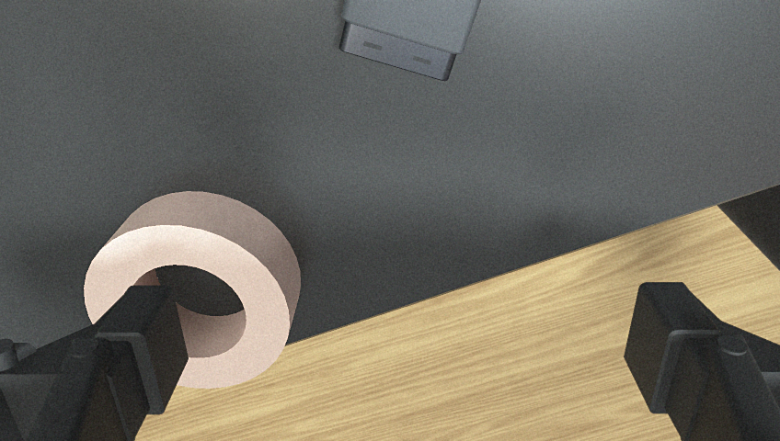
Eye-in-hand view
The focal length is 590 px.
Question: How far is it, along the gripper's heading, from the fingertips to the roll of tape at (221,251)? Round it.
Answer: 3 centimeters

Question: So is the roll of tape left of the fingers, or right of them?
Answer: left

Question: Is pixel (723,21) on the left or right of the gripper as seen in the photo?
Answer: right

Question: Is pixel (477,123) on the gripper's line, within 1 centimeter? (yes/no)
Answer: no

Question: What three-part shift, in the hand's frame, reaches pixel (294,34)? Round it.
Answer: 3 centimeters left, 5 centimeters up and 5 centimeters forward

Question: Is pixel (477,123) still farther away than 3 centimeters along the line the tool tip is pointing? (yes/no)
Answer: yes

